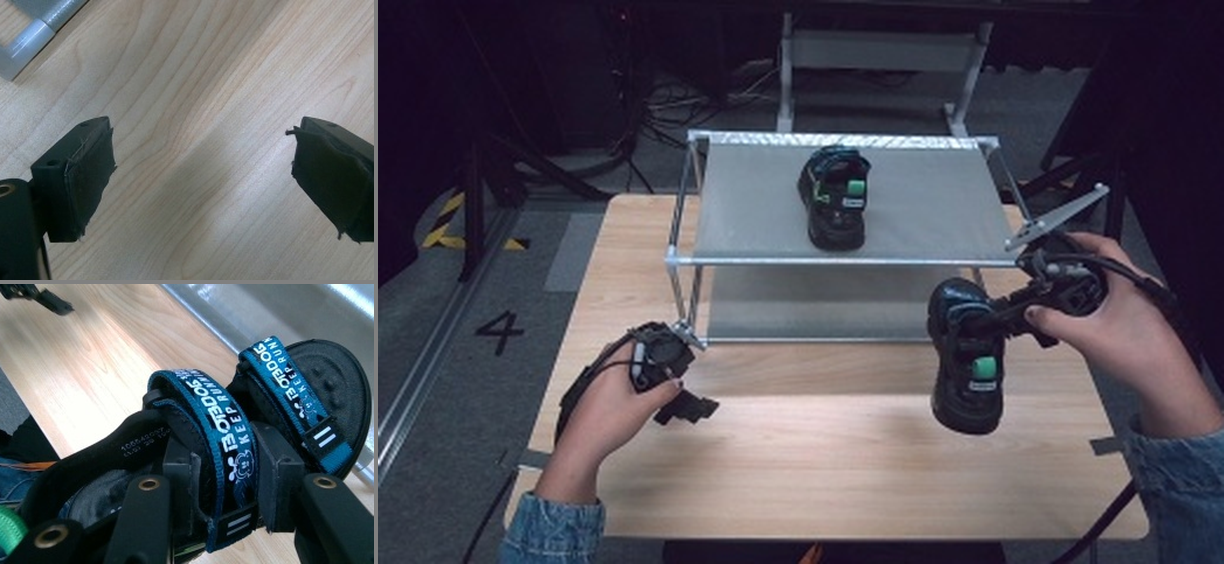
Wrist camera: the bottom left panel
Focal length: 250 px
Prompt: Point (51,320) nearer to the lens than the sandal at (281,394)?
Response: No.

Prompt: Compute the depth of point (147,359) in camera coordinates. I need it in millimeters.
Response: 369

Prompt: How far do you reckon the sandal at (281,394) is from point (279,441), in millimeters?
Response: 19

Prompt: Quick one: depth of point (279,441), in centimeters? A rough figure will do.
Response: 8

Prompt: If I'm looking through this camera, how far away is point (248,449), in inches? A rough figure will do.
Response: 3

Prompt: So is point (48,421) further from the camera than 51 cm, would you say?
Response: No.

